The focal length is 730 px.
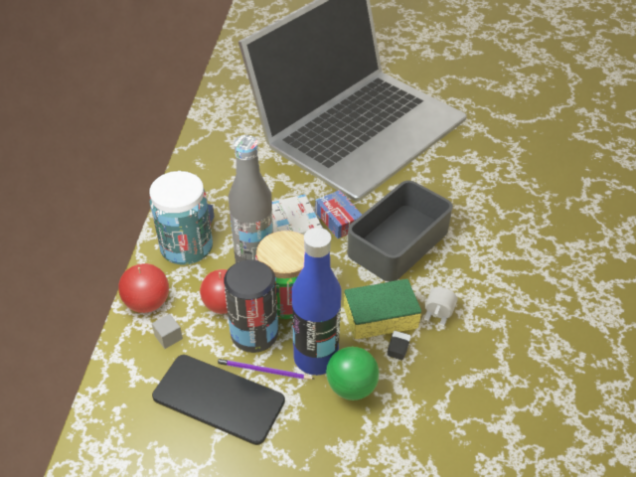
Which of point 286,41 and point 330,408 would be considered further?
point 286,41

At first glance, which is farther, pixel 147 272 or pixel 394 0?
pixel 394 0

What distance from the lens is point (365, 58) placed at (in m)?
1.394

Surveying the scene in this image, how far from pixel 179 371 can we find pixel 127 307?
144 millimetres

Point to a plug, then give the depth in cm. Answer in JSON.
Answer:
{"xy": [398, 345], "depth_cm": 98.2}

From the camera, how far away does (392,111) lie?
134.7 cm

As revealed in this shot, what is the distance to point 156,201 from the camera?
1016mm

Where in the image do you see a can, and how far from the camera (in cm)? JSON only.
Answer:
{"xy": [251, 305], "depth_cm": 91.2}

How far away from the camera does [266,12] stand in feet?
5.320

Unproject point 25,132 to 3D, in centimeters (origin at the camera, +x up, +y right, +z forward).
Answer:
(35.5, -98.1, 242.0)

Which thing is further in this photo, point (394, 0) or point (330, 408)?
point (394, 0)

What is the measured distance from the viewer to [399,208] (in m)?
1.184

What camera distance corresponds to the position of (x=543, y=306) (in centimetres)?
105.1

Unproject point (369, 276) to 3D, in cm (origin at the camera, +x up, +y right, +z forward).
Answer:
(-5.7, 7.6, 108.6)

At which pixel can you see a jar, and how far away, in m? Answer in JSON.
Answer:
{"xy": [181, 218], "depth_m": 1.022}

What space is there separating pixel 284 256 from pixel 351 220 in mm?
188

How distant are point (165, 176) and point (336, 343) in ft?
1.147

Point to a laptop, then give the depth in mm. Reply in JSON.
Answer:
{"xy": [339, 98], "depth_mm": 1375}

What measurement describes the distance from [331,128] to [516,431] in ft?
2.066

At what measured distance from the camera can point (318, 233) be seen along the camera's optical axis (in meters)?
0.825

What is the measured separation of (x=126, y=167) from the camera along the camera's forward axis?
2300mm
